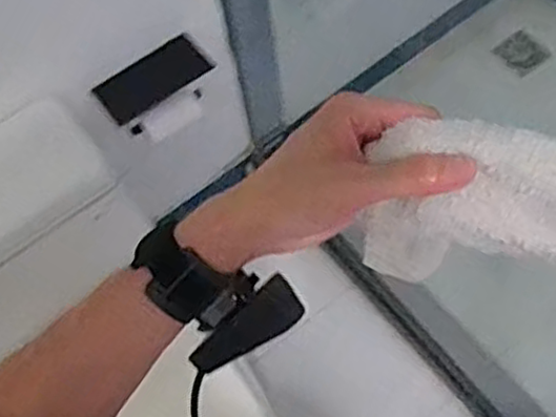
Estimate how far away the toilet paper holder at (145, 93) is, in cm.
108.6
